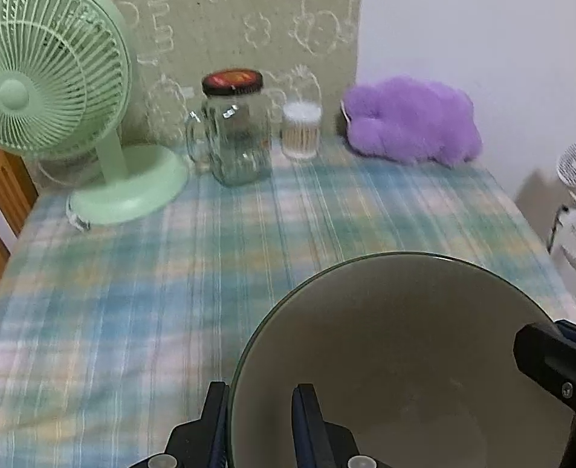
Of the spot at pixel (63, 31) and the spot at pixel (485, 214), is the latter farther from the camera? yep
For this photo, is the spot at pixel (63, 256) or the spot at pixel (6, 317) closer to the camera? spot at pixel (6, 317)
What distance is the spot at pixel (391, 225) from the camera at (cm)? 43.1
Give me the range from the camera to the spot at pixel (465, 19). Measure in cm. 47.4
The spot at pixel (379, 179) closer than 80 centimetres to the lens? yep
